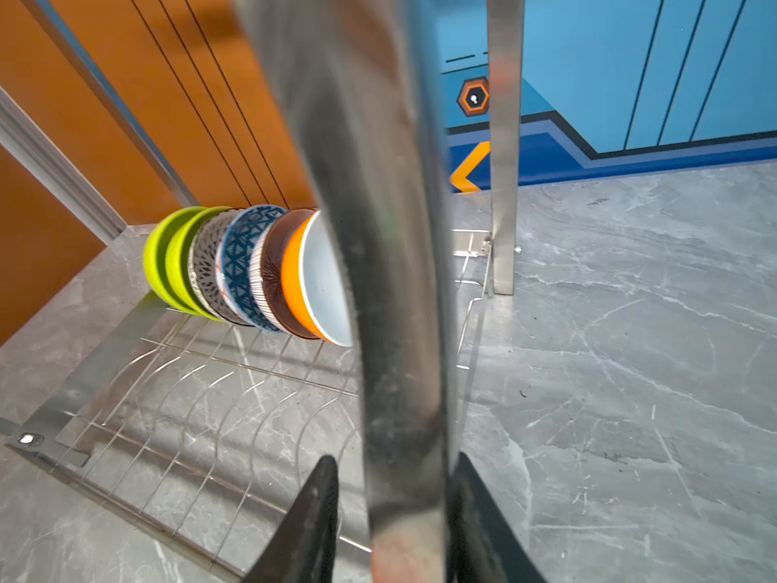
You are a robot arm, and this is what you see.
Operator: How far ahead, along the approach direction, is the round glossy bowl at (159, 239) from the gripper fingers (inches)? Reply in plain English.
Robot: Projected onto the approach axis, the distance from the fingertips to the round glossy bowl at (159, 239) comes to 9.4in.
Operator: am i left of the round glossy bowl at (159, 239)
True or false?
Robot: false
